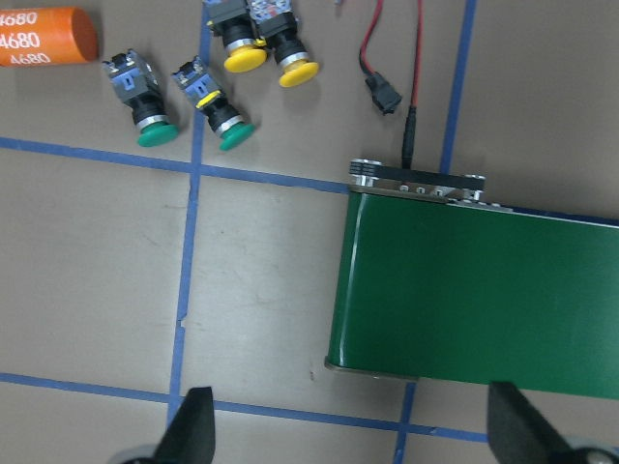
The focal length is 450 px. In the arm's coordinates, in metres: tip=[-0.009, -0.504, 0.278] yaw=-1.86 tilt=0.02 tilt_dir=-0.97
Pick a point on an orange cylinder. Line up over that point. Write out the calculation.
Orange cylinder: pixel (37, 36)
Spot straight below the gripper: (322, 264)
Gap right in the picture ≈ -0.238 m
Gap up in the picture ≈ 0.208 m
Picture right, in the arm's axes = (cos(yaw), sin(yaw)) = (cos(-1.86), sin(-1.86)) = (-0.285, -0.958)
Picture up, in the arm's axes = (-sin(yaw), cos(yaw)) = (0.958, -0.285)
Move = gap right * picture right + gap up * picture up = -0.238 * (-0.285, -0.958) + 0.208 * (0.958, -0.285) = (0.267, 0.169) m
Goal = tip + move = (-0.009, -0.504) + (0.267, 0.169) = (0.258, -0.335) m
Distance to move = sqrt(0.267^2 + 0.169^2) = 0.316 m
Lined up before moving (within 0.02 m)? 0.316 >= 0.02, so no
